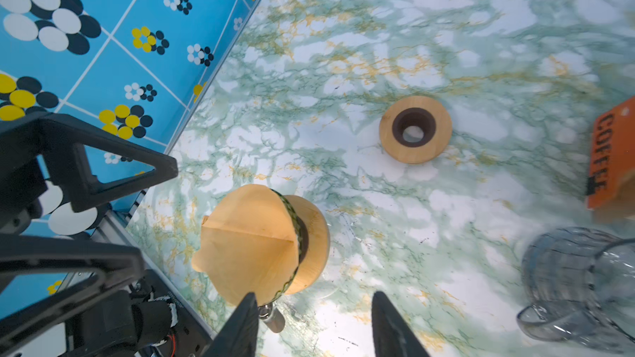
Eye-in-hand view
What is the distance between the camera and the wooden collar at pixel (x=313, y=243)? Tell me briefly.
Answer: Looks like 253 mm.
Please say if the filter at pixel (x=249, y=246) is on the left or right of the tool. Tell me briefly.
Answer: Left.
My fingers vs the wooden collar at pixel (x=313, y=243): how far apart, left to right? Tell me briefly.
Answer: About 1 mm right, I think.
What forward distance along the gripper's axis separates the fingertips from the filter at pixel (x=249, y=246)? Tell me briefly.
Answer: About 124 mm, forward only.
